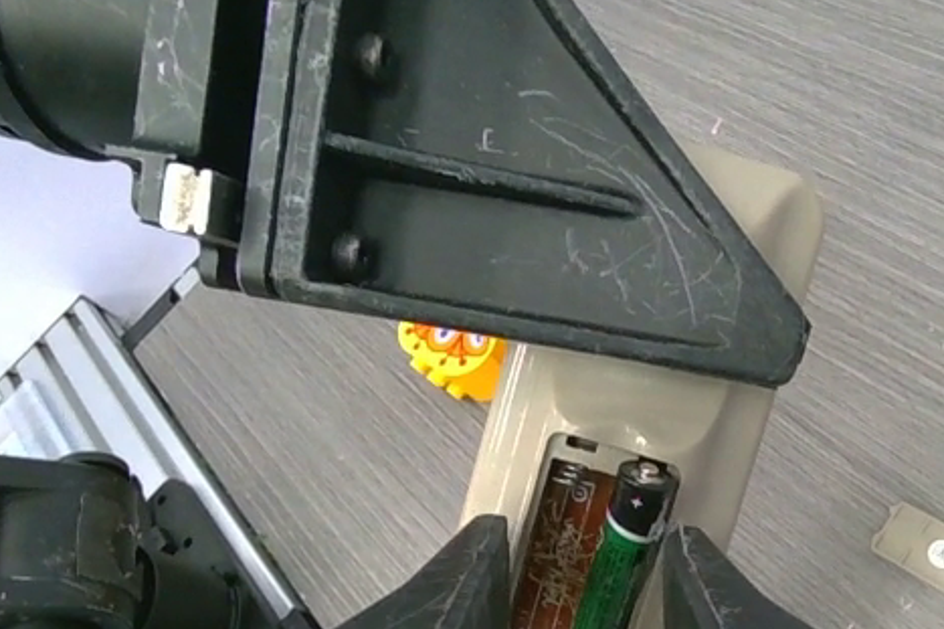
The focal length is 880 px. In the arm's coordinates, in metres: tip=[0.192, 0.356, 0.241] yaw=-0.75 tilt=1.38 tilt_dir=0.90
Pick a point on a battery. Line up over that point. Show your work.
Battery: pixel (647, 484)
Where the gripper would land: (596, 555)
Offset right in the picture ≈ 0.012 m
Offset up in the picture ≈ 0.009 m
Picture right, in the arm's axes = (cos(yaw), sin(yaw)) = (cos(-0.75), sin(-0.75)) = (0.732, -0.682)
Picture up, in the arm's axes = (-sin(yaw), cos(yaw)) = (0.682, 0.732)
Move = offset right × picture right + offset up × picture up = 0.012 × (0.732, -0.682) + 0.009 × (0.682, 0.732) = (0.015, -0.002) m
Goal = tip + move = (0.192, 0.356) + (0.015, -0.002) = (0.207, 0.354) m
Distance to move = √(0.015² + (-0.002)²) = 0.015 m
Lined up already (within 0.02 m)? 0.015 < 0.02, so yes
